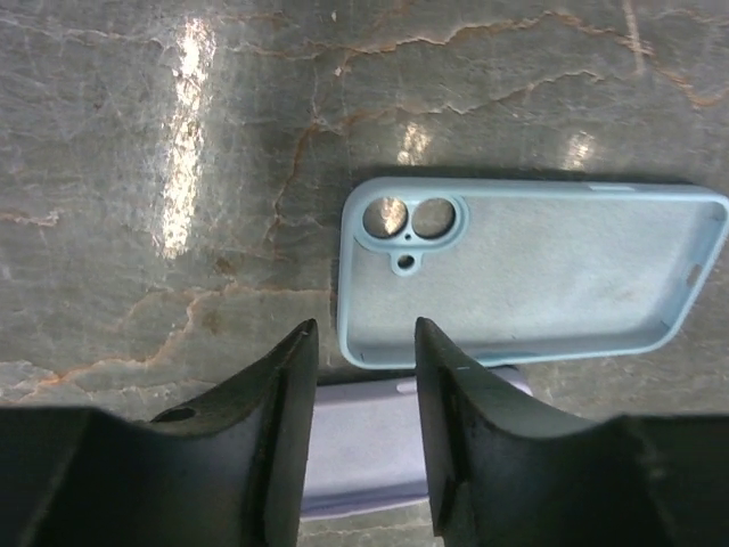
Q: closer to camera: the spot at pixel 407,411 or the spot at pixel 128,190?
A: The spot at pixel 128,190
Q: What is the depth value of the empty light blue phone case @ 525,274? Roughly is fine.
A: 18 cm
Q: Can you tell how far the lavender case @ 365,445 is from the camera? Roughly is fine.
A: 21 cm
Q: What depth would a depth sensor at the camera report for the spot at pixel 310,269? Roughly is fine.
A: 16 cm
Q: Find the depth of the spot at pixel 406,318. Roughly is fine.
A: 18 cm
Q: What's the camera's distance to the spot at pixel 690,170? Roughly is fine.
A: 17 cm
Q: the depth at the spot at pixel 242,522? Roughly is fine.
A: 7 cm
